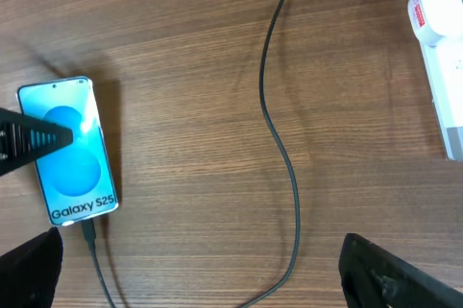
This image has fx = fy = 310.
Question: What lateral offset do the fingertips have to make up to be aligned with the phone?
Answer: 0.128 metres to the left

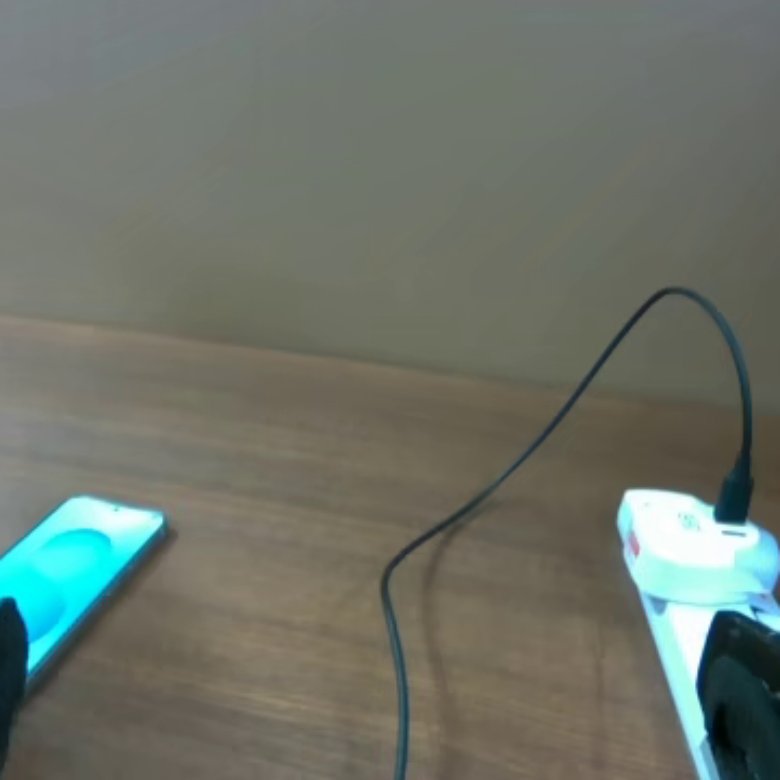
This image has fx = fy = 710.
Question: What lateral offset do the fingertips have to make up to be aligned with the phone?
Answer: 0.162 metres to the left

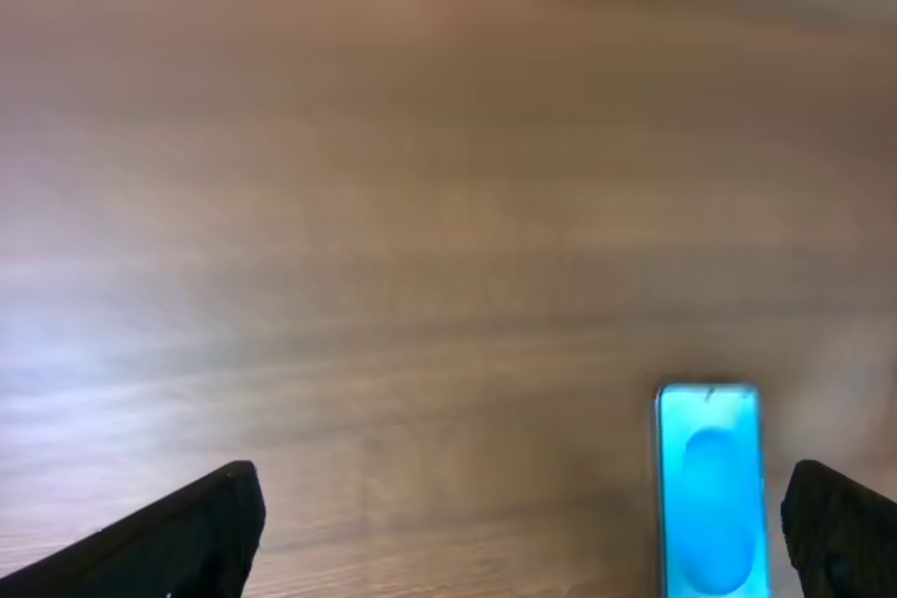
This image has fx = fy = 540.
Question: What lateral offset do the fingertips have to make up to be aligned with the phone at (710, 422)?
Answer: 0.112 metres to the right

